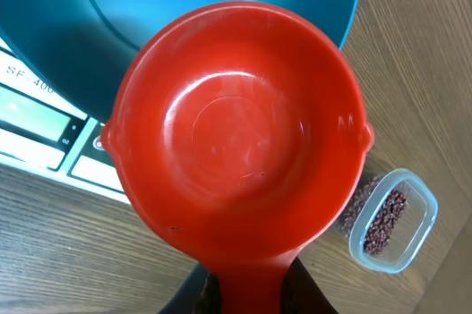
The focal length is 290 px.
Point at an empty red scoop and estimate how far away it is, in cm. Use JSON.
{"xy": [236, 134], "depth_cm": 10.0}
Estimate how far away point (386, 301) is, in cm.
59.2
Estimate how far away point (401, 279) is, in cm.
59.6
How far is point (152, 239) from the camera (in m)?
0.255
